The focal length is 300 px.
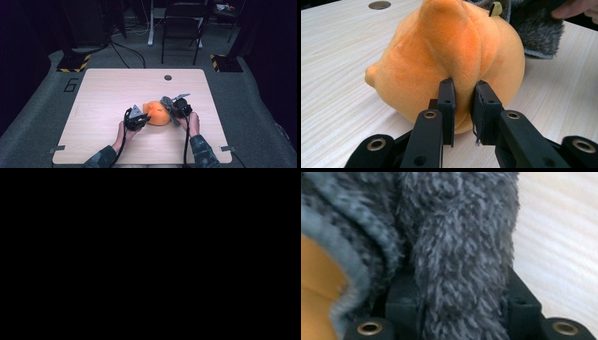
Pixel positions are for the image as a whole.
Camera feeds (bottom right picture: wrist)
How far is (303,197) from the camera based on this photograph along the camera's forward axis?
0.259 feet

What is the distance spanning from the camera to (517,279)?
9.3 cm

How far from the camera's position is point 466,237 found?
82 mm

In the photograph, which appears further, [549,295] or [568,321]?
[549,295]

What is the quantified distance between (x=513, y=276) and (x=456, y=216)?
2.7 centimetres

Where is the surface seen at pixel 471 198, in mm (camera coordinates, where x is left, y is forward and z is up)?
(-6, 86, 16)

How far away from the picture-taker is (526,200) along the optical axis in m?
0.189

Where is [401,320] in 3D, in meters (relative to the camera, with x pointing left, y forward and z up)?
(0.012, 0.075, -0.017)

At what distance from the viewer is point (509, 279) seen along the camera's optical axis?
9.2 centimetres

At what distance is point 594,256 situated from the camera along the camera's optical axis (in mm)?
181

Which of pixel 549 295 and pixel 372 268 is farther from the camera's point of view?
pixel 549 295

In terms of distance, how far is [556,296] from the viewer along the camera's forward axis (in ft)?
0.556

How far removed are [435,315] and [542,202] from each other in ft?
0.449

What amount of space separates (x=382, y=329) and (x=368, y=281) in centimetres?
2.6

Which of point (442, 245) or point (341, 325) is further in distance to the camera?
point (341, 325)

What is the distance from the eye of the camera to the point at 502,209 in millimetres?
88

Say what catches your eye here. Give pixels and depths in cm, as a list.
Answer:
- fuzzy grey cloth (456, 201): 8.7 cm

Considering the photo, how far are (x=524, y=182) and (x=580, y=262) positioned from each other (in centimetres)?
6.0
